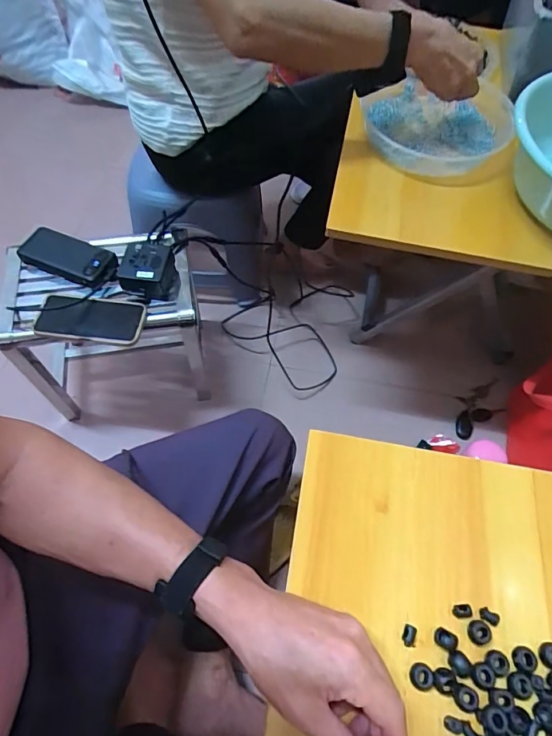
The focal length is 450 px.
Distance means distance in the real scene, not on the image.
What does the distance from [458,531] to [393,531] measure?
5.9 centimetres

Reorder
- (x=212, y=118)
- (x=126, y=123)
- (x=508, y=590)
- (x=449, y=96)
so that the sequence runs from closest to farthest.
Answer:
(x=508, y=590) < (x=449, y=96) < (x=212, y=118) < (x=126, y=123)

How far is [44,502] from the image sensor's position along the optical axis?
349 mm

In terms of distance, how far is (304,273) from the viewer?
1.172 metres

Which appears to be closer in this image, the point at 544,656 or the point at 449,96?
the point at 544,656

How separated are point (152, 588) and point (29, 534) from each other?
0.108 metres

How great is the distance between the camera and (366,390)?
3.311 feet

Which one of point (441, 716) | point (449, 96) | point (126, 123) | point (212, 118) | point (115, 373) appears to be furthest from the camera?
point (126, 123)

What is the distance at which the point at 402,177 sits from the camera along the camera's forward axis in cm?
63.3

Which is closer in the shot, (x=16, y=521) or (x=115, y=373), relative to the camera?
(x=16, y=521)

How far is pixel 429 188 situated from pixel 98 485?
0.572 m

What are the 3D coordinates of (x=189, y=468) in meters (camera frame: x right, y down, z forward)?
(-0.116, 0.136, 0.603)

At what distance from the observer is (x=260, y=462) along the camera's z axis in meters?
0.629

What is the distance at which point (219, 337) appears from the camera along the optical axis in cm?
104.9

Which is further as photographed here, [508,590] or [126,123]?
[126,123]

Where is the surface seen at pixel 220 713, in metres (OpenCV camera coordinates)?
(-0.080, 0.497, 0.641)

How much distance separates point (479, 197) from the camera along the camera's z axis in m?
0.622

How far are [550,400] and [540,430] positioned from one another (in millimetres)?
179

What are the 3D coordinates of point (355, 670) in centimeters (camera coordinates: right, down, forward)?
(5.1, 19.4, 28.6)

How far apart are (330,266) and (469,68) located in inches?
23.69

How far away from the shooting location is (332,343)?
1.052 metres

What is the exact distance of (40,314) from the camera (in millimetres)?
676

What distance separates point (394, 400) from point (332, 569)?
65.7 cm
